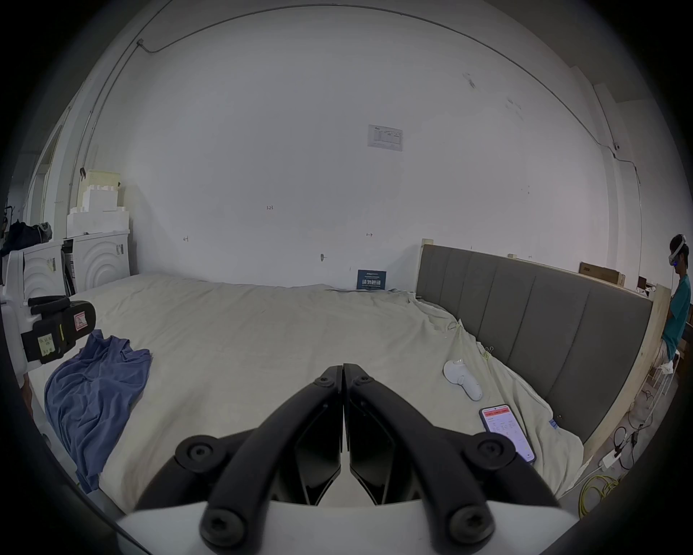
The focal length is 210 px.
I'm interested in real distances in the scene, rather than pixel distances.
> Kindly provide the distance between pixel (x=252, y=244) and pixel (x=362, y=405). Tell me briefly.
Close to 49.7 inches.
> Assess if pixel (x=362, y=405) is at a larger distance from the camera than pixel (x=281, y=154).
No
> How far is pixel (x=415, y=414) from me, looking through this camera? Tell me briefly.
Estimated at 2.4 inches.
